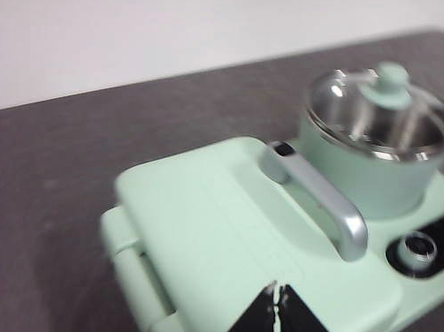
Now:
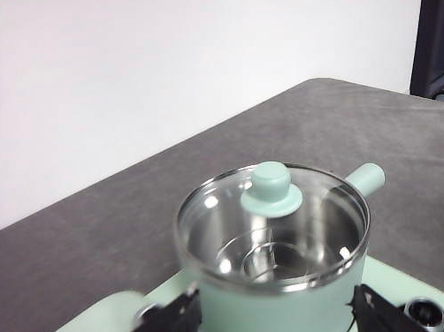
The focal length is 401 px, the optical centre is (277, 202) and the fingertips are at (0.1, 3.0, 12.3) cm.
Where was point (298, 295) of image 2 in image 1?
[384, 162]
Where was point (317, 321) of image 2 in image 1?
[391, 190]
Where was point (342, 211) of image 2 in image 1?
[433, 125]
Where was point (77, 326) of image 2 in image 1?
[214, 149]
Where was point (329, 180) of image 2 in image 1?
[433, 100]
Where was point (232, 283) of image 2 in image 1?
[339, 141]
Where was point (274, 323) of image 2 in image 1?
[360, 179]
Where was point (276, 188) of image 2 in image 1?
[395, 84]
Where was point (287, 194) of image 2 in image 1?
[400, 94]
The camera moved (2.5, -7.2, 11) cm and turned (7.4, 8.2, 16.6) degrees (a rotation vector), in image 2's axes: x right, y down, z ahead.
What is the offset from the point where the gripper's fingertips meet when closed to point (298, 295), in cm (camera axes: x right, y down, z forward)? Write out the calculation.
Same point in image 1: (384, 162)
Lens distortion: small
With the camera's turn undone = (384, 162) rotated by (-7.4, -8.2, -16.6) degrees = (317, 194)
Parallax in y = 194 - 295 = -101 px
Pixels from centre = 194 - 202 = -8 px
Depth = (focal length * move down - pixels from centre * move ahead) / parallax = (401 * (-7.2) - (-8) * 11) / (-101) = (-2887.2 - (-88)) / (-101) = -2799.2 / (-101) = 27.7 cm
Right of the camera = (x - centre x) * depth / focal length = (298 - 277) * 27.7 / 401 = 1.5 cm
Down from the camera = (y - centre y) * depth / focal length = (295 - 202) * 27.7 / 401 = 6.4 cm
Offset = (right, down, depth) - fingertips = (1.5, 6.4, 27.7) - (0.1, 3.0, 12.3) = (1.4, 3.4, 15.4) cm
Would the fingertips close on that exact spot? no
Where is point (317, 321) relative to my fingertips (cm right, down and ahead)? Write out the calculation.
Same point in image 1: (391, 190)
Lens distortion: small
With the camera's turn undone = (391, 190) rotated by (-7.4, -8.2, -16.6) degrees = (331, 218)
Parallax in y = 218 - 321 = -103 px
Pixels from centre = 218 - 202 = 16 px
Depth = (focal length * move down - pixels from centre * move ahead) / parallax = (401 * (-7.2) - 16 * 11) / (-103) = (-2887.2 - 176) / (-103) = -3063.2 / (-103) = 29.7 cm
Right of the camera = (x - centre x) * depth / focal length = (317 - 277) * 29.7 / 401 = 3.0 cm
Down from the camera = (y - centre y) * depth / focal length = (321 - 202) * 29.7 / 401 = 8.8 cm
Offset = (right, down, depth) - fingertips = (3.0, 8.8, 29.7) - (0.1, 3.0, 12.3) = (2.9, 5.8, 17.4) cm
Would the fingertips close on that exact spot? no
